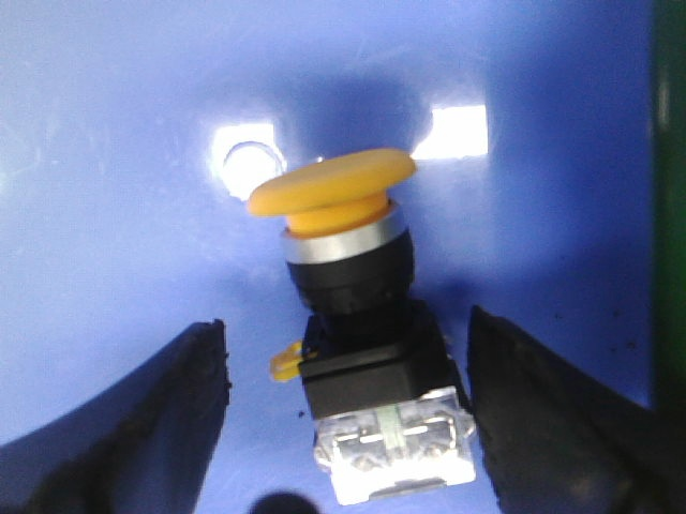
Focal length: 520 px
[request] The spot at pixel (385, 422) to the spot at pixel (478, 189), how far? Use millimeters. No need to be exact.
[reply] 62
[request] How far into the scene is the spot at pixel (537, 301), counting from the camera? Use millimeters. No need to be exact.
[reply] 140
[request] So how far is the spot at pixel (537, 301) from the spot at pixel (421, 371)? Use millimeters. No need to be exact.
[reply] 47
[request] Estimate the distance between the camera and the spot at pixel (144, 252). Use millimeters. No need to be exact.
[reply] 144
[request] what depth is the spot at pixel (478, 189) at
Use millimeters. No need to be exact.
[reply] 135
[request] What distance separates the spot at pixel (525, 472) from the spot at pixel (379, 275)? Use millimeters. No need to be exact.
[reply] 44
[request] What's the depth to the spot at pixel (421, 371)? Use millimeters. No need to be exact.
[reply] 111
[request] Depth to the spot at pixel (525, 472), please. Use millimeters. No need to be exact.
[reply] 93
